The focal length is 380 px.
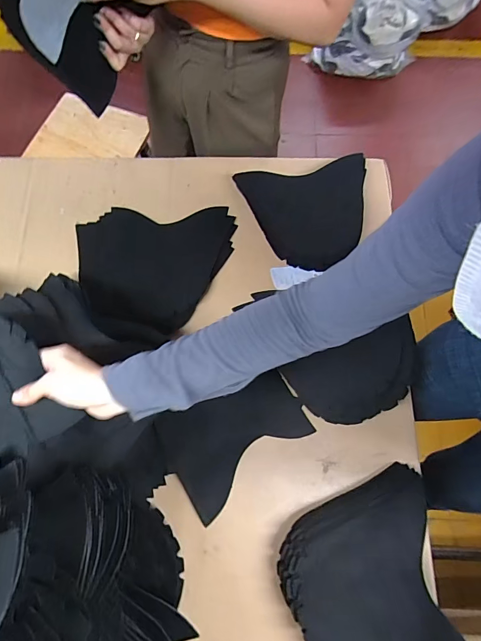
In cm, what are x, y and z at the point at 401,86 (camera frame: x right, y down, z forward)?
(72.2, -105.3, 174.8)

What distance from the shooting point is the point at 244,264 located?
0.720 metres

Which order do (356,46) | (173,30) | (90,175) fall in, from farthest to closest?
(356,46) > (90,175) > (173,30)

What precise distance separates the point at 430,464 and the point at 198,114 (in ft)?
2.866

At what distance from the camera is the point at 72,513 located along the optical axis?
13.35 inches

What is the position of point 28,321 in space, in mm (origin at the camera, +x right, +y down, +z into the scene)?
(-283, 1, 486)

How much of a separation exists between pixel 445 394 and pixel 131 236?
62.1 centimetres

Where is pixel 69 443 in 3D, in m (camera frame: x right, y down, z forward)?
(-0.204, 0.146, 0.435)

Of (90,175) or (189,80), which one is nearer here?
(189,80)

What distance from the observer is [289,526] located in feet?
1.949

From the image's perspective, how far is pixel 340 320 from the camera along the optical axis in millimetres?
380

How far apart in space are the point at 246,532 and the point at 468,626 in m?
0.387

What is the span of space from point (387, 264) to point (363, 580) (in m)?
0.456

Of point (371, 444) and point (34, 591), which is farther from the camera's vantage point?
point (371, 444)

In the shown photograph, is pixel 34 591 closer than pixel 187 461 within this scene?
Yes

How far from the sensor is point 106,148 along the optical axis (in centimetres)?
107.6

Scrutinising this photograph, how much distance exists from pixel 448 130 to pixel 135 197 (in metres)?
1.619

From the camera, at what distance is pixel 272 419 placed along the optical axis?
638 millimetres

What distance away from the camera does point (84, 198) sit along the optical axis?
74.7 centimetres

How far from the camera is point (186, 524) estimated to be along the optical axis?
57.8 cm

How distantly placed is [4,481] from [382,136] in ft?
6.370

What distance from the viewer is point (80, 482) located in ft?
1.279

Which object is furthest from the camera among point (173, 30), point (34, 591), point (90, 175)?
point (90, 175)
